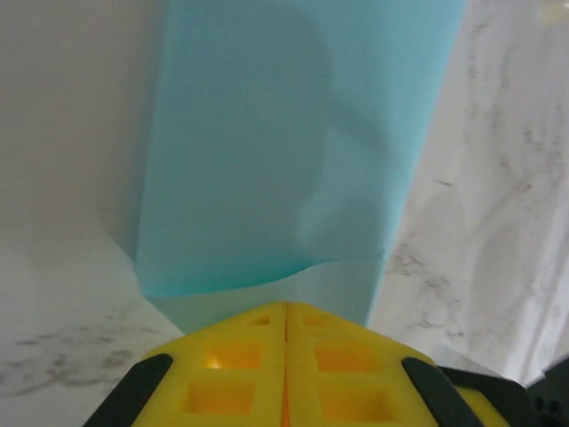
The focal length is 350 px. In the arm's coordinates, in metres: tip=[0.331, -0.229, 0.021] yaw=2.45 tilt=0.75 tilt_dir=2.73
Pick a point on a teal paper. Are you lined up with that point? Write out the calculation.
Teal paper: pixel (293, 107)
Spot straight below the gripper: (267, 306)
Error right in the image: about 0.009 m
Error up in the image: about 0.055 m
Image right, in the arm's axes = (cos(yaw), sin(yaw)) = (cos(2.45), sin(2.45)) = (-0.770, 0.638)
Image up, in the arm's axes = (-sin(yaw), cos(yaw)) = (-0.638, -0.770)
Move = error right * image right + error up * image up = 0.009 * (-0.770, 0.638) + 0.055 * (-0.638, -0.770) = (-0.042, -0.037) m
New position = tip + move = (0.331, -0.229) + (-0.042, -0.037) = (0.289, -0.266) m
Length of the move = sqrt((-0.042)^2 + (-0.037)^2) = 0.056 m
Lined up (within 0.02 m)? 0.056 >= 0.02, so no
